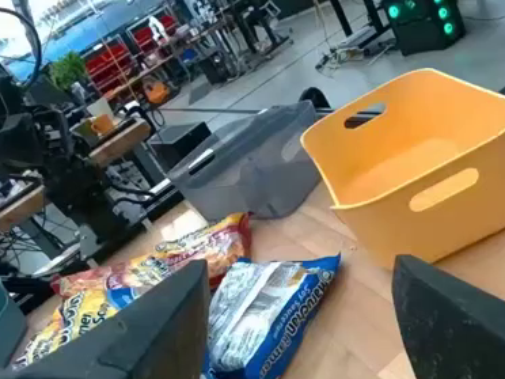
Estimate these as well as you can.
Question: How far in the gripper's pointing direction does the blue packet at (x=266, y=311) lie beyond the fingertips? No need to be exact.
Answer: 7 inches.

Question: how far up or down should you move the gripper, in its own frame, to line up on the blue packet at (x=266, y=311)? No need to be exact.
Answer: 5 inches down.

